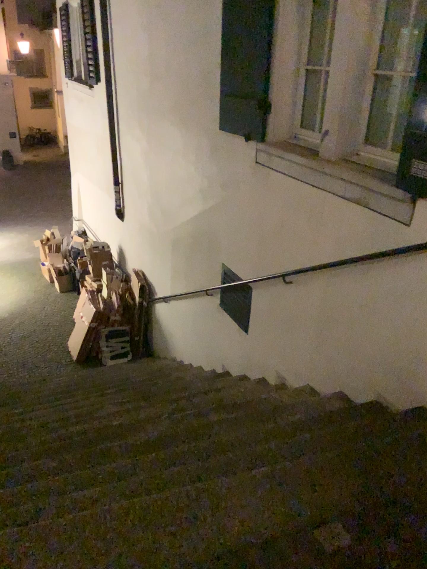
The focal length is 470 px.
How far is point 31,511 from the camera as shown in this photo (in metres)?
1.80

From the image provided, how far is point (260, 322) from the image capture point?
3.97 m

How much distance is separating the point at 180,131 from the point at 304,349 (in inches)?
103

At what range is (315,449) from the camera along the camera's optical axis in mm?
2080

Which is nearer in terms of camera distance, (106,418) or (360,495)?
(360,495)

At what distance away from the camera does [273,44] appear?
3.22m

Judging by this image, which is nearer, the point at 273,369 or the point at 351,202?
the point at 351,202

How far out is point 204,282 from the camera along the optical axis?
485 centimetres

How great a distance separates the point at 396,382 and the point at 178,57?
3.51 meters

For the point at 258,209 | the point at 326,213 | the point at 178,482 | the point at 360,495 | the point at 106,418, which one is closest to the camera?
the point at 360,495

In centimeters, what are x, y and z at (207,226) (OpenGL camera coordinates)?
(-6, 51, -467)

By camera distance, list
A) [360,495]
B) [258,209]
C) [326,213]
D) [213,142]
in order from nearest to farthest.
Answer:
[360,495], [326,213], [258,209], [213,142]

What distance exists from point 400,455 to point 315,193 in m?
1.70

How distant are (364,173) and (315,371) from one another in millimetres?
1409

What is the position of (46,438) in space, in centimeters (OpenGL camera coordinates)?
(-105, -101, -300)

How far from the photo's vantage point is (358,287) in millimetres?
2805

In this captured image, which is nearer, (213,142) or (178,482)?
(178,482)

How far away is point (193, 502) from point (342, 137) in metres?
2.21

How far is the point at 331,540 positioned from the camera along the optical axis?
1.50 meters

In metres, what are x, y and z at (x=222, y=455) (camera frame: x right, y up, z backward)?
(0.04, -0.81, -2.16)

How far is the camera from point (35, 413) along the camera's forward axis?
3756 millimetres

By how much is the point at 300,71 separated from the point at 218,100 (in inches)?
38.9

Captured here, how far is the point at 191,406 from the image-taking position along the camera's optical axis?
3324 mm
